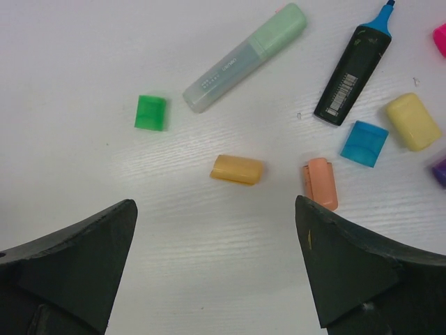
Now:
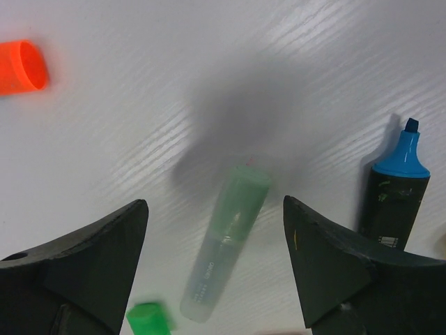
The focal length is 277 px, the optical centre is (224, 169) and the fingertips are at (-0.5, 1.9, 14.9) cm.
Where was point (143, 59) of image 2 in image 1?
out of view
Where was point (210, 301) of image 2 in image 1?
[214, 95]
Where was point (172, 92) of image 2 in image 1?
out of view
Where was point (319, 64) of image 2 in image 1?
out of view
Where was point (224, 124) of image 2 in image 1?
out of view
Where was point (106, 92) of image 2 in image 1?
out of view
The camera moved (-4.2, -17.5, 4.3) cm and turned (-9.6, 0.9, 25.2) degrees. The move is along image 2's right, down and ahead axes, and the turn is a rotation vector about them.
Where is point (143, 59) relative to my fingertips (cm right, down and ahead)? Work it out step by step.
Same point in image 1: out of view, so can't triangulate
Estimated depth ≈ 14.9 cm
Right of the camera = (x − centre x) × depth ÷ focal length = (143 − 224) × 14.9 ÷ 277 = -4.4 cm
Down from the camera = (y − centre y) × depth ÷ focal length = (59 − 169) × 14.9 ÷ 277 = -5.9 cm
Offset = (right, down, depth) − fingertips = (-4.4, -5.9, 14.9) − (-0.5, 1.9, 14.9) = (-3.9, -7.8, 0.0) cm
Would the fingertips close on that exact spot? no
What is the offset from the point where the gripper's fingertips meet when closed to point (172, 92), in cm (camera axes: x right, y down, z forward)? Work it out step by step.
Same point in image 1: out of view, so can't triangulate
Estimated depth ≈ 15.2 cm
Right of the camera = (x − centre x) × depth ÷ focal length = (172 − 224) × 15.2 ÷ 277 = -2.9 cm
Down from the camera = (y − centre y) × depth ÷ focal length = (92 − 169) × 15.2 ÷ 277 = -4.2 cm
Offset = (right, down, depth) − fingertips = (-2.9, -4.2, 15.2) − (-0.5, 1.9, 14.9) = (-2.4, -6.1, 0.3) cm
Would the fingertips close on that exact spot? no
